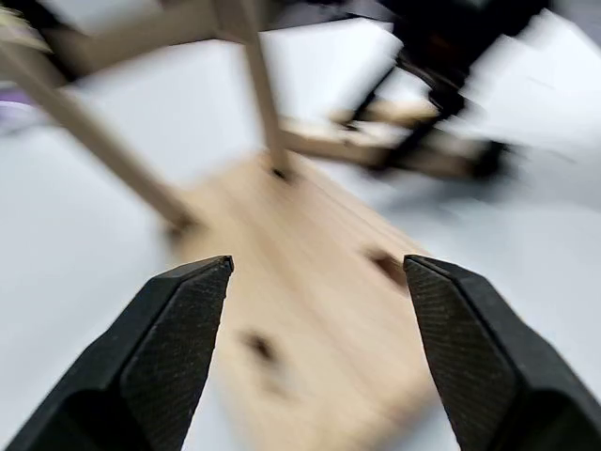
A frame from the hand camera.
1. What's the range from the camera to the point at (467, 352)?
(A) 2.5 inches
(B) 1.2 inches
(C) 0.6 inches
(A)
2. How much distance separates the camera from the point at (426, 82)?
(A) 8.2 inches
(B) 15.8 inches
(A)
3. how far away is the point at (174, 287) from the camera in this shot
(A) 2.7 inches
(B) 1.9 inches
(A)
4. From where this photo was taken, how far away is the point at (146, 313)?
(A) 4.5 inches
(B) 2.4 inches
(B)
